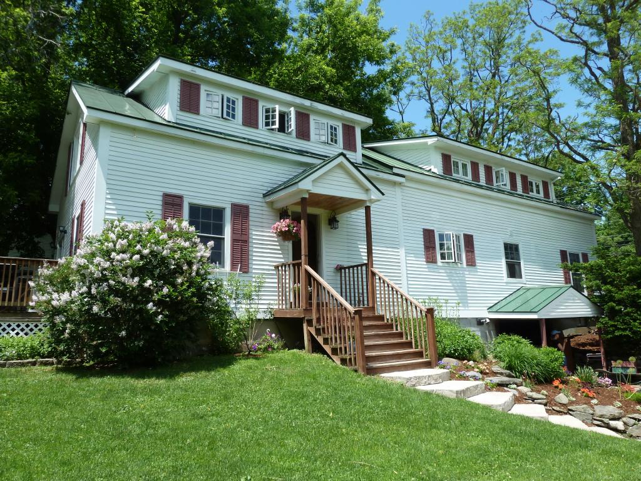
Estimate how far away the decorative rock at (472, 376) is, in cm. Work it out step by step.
Edges: (462, 374), (482, 376)
Physical size ≈ 33.5 cm
Apparent size = √((482 - 462)² + (376 - 374)²) = 20 px
Focal length ≈ 460 px
Distance from the camera = focal length × physical size / apparent size = 460 × 33.5 / 20 = 770.5 cm
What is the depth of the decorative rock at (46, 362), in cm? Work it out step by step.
Edges: (36, 362), (55, 362)
Physical size ≈ 31.8 cm
Apparent size = 55 - 36 = 19 px
Distance from the camera = focal length × physical size / apparent size = 460 × 31.8 / 19 = 769.9 cm
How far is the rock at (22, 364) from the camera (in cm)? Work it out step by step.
Edges: (5, 364), (36, 362)
Physical size ≈ 45.9 cm
Apparent size = √((36 - 5)² + (364 - 362)²) = 31 px
Distance from the camera = focal length × physical size / apparent size = 460 × 45.9 / 31 = 681.1 cm
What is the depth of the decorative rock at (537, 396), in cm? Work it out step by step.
Edges: (526, 396), (545, 396)
Physical size ≈ 31.6 cm
Apparent size = 545 - 526 = 19 px
Distance from the camera = focal length × physical size / apparent size = 460 × 31.6 / 19 = 765.1 cm
